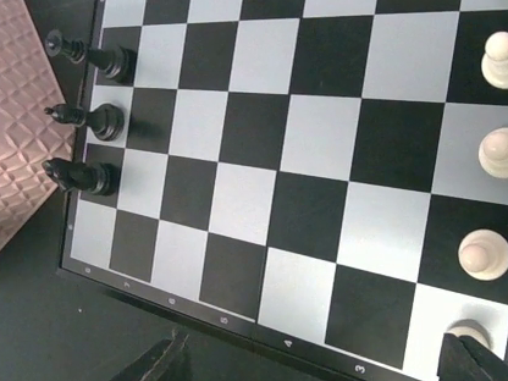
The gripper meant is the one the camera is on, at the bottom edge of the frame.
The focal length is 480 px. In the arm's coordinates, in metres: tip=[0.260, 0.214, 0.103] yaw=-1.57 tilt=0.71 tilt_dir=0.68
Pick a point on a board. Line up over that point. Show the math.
Board: pixel (310, 104)
Where the gripper would land: (424, 309)
Error right in the picture: about -0.044 m
Error up in the picture: about 0.077 m
Picture right, in the arm's axes = (cos(yaw), sin(yaw)) = (cos(-1.57), sin(-1.57)) = (0.001, -1.000)
Picture up, in the arm's axes = (-sin(yaw), cos(yaw)) = (1.000, 0.001)
Move = error right * picture right + error up * picture up = -0.044 * (0.001, -1.000) + 0.077 * (1.000, 0.001) = (0.077, 0.044) m
Goal = tip + move = (0.260, 0.214) + (0.077, 0.044) = (0.337, 0.258) m
Distance to move = sqrt(0.077^2 + 0.044^2) = 0.089 m
Lined up before the move (within 0.02 m)? 0.089 >= 0.02, so no
